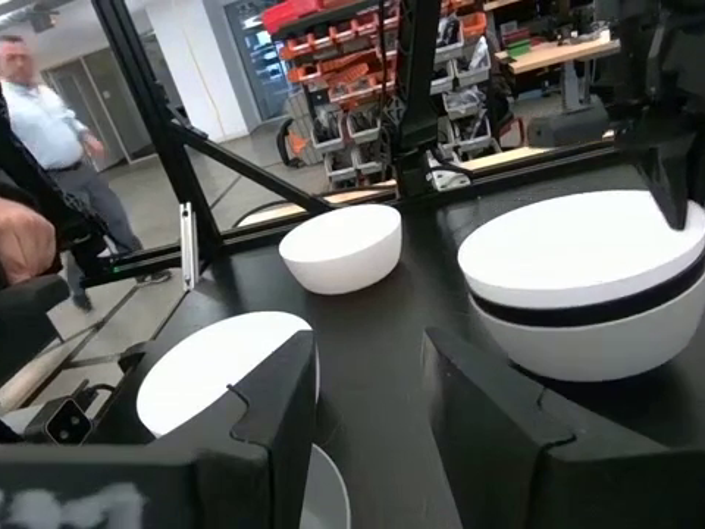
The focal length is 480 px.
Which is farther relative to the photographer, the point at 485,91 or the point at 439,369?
the point at 485,91

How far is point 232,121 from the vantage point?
200.80 inches

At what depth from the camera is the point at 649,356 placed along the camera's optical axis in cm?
33.0

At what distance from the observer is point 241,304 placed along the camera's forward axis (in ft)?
2.07

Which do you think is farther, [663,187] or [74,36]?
[74,36]

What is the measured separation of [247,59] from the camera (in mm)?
4854

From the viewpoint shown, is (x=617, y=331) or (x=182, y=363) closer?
(x=617, y=331)

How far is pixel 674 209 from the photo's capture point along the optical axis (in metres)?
0.34

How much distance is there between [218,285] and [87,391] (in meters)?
0.26

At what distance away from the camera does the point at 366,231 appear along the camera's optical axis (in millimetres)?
639

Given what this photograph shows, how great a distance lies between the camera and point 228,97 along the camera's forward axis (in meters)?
5.00

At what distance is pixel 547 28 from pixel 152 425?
2.75 metres

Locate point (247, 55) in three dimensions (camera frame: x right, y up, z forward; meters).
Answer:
(-1.093, 2.173, 4.837)

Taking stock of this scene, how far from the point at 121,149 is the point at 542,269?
528.5 cm

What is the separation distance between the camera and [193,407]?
1.356 ft

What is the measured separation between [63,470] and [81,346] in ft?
9.50

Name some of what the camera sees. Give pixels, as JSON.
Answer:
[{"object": "person", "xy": [34, 88]}]

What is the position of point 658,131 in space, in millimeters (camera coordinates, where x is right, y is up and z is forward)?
(203, 88, 325)
